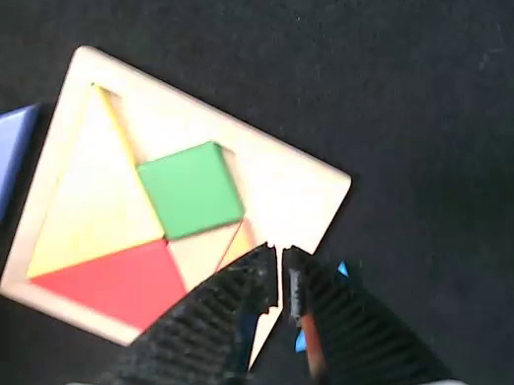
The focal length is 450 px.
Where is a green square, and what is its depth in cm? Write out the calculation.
Pixel: (189, 185)
Edge pixels: (153, 204), (231, 178)
Apparent size = sqrt((231 - 153)^2 + (204 - 178)^2) = 82 px
Physical size ≈ 3.7 cm
Distance = focal length * physical size / apparent size = 450 * 3.7 / 82 = 20.3 cm
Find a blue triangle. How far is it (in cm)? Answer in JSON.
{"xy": [16, 124], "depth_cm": 19.0}
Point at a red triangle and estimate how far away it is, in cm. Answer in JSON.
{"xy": [130, 285], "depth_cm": 21.3}
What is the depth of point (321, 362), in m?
0.092
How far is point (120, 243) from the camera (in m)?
0.205
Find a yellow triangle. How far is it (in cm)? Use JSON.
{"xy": [102, 214], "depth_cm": 20.0}
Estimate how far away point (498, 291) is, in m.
0.218
